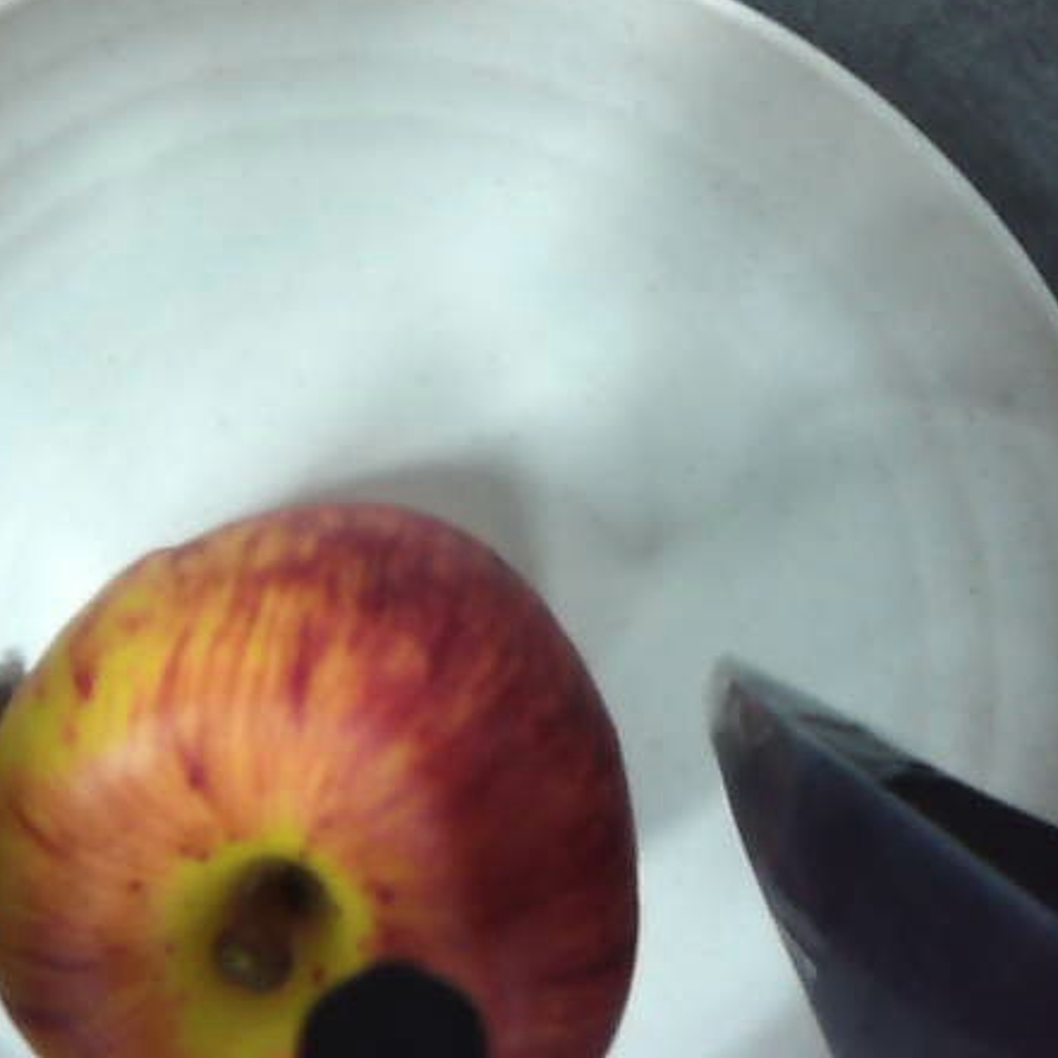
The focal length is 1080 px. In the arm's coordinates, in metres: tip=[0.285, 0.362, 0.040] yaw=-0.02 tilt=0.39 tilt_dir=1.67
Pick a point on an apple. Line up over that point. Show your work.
Apple: at (307, 774)
Spot straight below the gripper: (374, 688)
Gap right in the image ≈ -0.004 m
Gap up in the image ≈ 0.000 m
Image right, in the arm's axes = (cos(yaw), sin(yaw)) = (cos(-0.02), sin(-0.02)) = (1.000, -0.020)
Image up, in the arm's axes = (-sin(yaw), cos(yaw)) = (0.020, 1.000)
Move = gap right × image right + gap up × image up = -0.004 × (1.000, -0.020) + 0.000 × (0.020, 1.000) = (-0.004, 0.000) m
Target = tip + move = (0.285, 0.362) + (-0.004, 0.000) = (0.281, 0.362) m
Distance to move = √((-0.004)² + 0.000²) = 0.004 m
Lined up already (within 0.02 m)? 0.004 < 0.02, so yes
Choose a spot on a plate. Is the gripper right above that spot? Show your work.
Plate: at (307, 199)
Spot straight below the gripper: (374, 688)
Gap right in the image ≈ -0.011 m
Gap up in the image ≈ 0.066 m
Image right, in the arm's axes = (cos(yaw), sin(yaw)) = (cos(-0.02), sin(-0.02)) = (1.000, -0.020)
Image up, in the arm's axes = (-sin(yaw), cos(yaw)) = (0.020, 1.000)
Move = gap right × image right + gap up × image up = -0.011 × (1.000, -0.020) + 0.066 × (0.020, 1.000) = (-0.010, 0.066) m
Target = tip + move = (0.285, 0.362) + (-0.010, 0.066) = (0.275, 0.428) m
Distance to move = √((-0.010)² + 0.066²) = 0.067 m
Lined up (within 0.02 m)? 0.067 ≥ 0.02, so no
